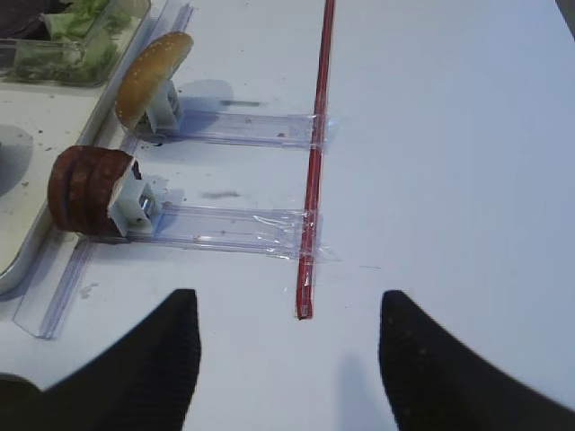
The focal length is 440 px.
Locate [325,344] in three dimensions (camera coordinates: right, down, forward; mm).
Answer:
(23, 93, 286)

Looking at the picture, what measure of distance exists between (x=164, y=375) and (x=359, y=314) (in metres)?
0.22

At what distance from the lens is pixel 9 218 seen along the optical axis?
345 mm

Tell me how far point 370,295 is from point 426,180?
11.7 cm

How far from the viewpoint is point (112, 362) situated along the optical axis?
0.08 metres

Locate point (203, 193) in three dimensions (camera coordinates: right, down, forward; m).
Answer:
(-0.071, -0.007, 0.361)

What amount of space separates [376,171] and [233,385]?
0.665 ft

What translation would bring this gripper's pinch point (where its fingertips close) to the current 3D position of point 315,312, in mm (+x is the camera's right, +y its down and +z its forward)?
(18, 42, 180)

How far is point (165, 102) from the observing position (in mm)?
369

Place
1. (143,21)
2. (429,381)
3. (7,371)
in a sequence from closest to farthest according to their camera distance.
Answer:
(429,381), (7,371), (143,21)

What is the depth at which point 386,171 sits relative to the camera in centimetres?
37.2

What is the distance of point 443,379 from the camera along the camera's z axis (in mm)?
76

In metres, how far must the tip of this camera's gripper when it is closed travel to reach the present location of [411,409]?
0.04

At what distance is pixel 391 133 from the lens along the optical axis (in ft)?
1.31

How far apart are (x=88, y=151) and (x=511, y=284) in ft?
1.02

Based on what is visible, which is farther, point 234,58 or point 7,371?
point 234,58

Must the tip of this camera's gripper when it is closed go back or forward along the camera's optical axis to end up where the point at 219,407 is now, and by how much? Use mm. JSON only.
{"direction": "forward", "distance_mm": 145}

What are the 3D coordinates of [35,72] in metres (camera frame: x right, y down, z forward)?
(-0.250, -0.128, 0.435)

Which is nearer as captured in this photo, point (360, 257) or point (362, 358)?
point (362, 358)

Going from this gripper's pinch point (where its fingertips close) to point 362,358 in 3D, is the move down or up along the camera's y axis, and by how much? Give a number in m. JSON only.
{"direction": "down", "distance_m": 0.067}

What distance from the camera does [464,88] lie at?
43.4cm

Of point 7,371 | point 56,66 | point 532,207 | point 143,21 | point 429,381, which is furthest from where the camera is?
point 143,21

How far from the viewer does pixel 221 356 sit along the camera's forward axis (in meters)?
0.28

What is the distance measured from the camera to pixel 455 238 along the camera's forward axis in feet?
1.09

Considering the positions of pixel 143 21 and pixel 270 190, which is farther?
pixel 143 21

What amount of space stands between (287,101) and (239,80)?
5.8 centimetres
